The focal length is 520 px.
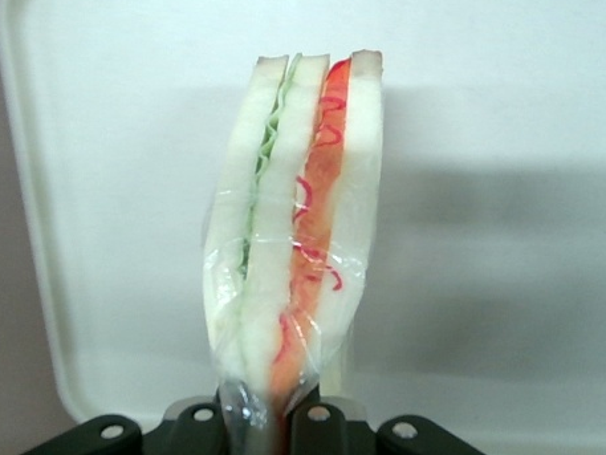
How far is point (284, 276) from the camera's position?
5.41 inches

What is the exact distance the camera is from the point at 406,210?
0.253 m

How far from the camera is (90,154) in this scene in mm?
268

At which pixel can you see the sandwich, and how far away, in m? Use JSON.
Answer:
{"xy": [291, 236], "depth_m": 0.143}

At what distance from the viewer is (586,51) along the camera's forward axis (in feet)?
0.724

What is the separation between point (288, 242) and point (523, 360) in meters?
0.185

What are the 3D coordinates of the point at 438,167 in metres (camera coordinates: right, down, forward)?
(0.065, -0.029, 0.245)

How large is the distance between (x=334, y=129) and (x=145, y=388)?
0.216 metres

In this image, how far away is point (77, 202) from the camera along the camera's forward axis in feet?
0.910

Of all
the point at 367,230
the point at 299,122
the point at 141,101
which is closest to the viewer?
the point at 367,230

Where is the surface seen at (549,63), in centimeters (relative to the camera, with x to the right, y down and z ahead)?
(11.1, -7.4, 22.4)

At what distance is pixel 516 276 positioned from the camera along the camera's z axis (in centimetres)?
25.5

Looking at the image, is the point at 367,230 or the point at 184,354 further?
the point at 184,354

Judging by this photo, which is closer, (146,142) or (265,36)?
(265,36)

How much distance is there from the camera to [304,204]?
14.8cm

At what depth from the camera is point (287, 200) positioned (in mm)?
149

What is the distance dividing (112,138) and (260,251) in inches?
6.23

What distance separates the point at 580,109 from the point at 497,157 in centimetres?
4.1
